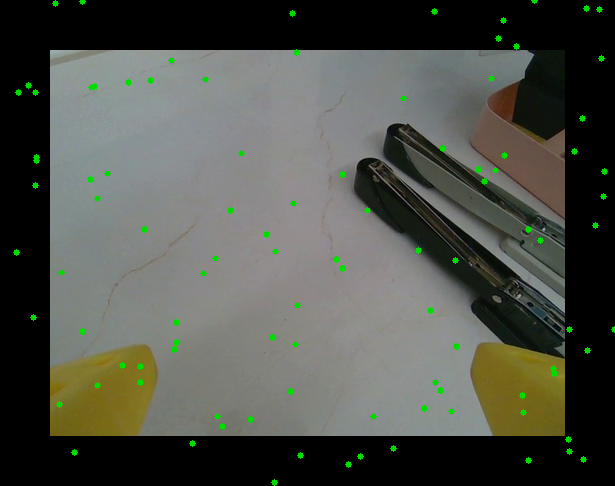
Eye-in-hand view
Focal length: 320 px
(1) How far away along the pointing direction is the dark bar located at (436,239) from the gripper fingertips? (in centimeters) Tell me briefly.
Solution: Around 13.8 cm forward.
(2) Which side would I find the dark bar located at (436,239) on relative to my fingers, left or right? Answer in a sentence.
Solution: It's right for the dark bar located at (436,239).
